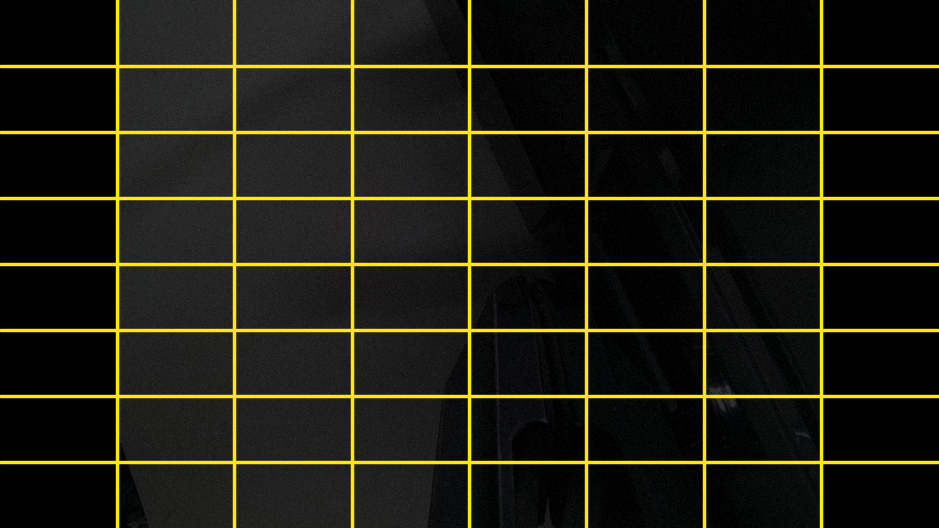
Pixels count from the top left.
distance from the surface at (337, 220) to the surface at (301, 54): 46 mm
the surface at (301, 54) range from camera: 112 mm
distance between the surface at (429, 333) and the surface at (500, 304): 31 mm
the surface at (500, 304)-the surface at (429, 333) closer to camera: The surface at (500, 304)
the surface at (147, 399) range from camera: 102 mm
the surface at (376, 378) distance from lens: 103 mm
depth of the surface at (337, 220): 107 mm
